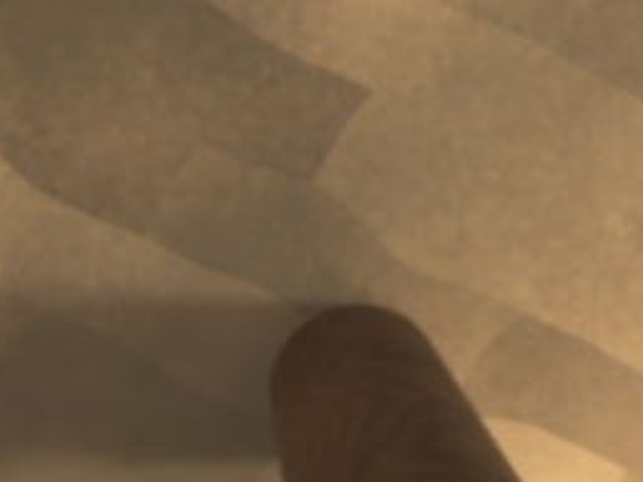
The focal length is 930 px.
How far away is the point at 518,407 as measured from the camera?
151 millimetres

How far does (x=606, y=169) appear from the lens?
14.3 centimetres

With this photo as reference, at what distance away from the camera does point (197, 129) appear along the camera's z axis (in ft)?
0.440

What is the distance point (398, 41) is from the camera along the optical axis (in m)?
0.135

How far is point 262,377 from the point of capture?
144mm

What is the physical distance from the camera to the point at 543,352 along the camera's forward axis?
149 millimetres

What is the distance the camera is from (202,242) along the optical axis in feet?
0.453

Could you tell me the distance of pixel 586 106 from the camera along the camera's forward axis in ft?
0.459
